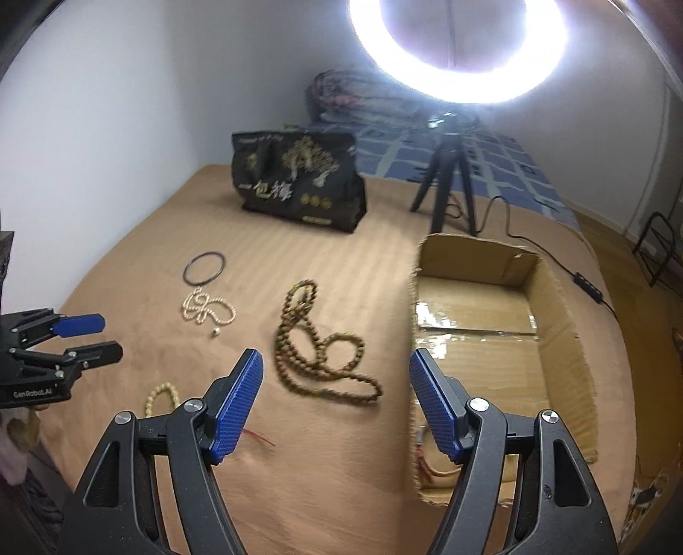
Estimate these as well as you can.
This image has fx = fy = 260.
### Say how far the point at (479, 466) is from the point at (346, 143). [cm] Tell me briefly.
Roughly 35.5cm in a straight line.

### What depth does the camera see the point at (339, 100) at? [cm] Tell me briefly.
Looks like 90.7cm.

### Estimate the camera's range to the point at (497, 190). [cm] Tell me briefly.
53.8cm from the camera.

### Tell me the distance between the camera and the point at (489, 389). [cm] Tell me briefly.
20.9cm or so.

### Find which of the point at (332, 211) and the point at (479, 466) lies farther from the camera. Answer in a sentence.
It would be the point at (332, 211).

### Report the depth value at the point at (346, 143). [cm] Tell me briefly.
Close to 31.4cm.

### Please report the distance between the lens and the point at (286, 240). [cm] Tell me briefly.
Estimated at 38.8cm.

